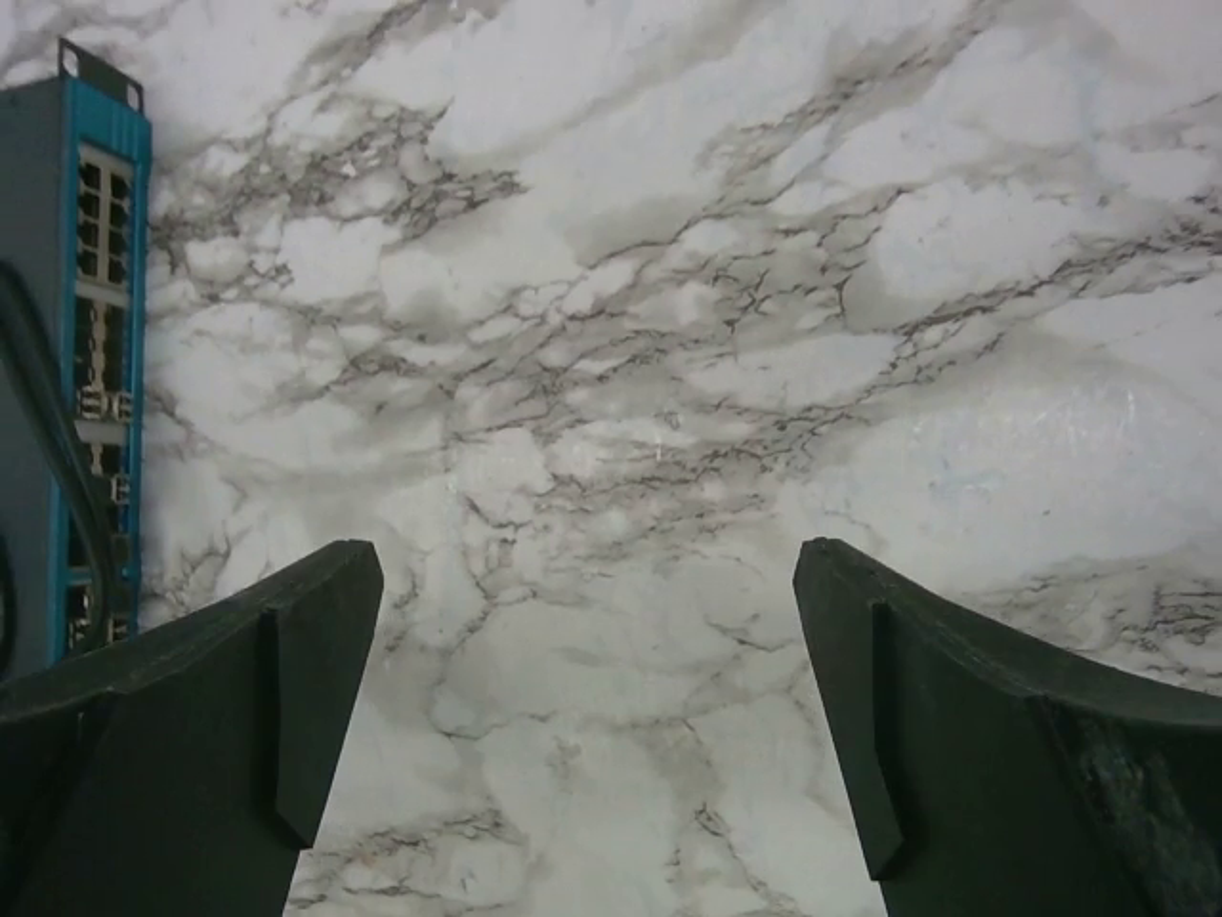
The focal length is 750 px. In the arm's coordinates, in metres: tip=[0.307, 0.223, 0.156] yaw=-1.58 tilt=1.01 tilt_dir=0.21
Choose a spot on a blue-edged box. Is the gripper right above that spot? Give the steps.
Blue-edged box: at (86, 344)
Spot straight below the gripper: (722, 549)
Gap right in the picture ≈ -0.288 m
Gap up in the picture ≈ 0.096 m
Picture right, in the arm's axes = (cos(yaw), sin(yaw)) = (cos(-1.58), sin(-1.58)) = (-0.009, -1.000)
Picture up, in the arm's axes = (-sin(yaw), cos(yaw)) = (1.000, -0.009)
Move = gap right * picture right + gap up * picture up = -0.288 * (-0.009, -1.000) + 0.096 * (1.000, -0.009) = (0.099, 0.287) m
New position = tip + move = (0.307, 0.223) + (0.099, 0.287) = (0.406, 0.510) m
Distance to move = sqrt(0.099^2 + 0.287^2) = 0.304 m
Lined up (within 0.02 m)? 0.304 >= 0.02, so no
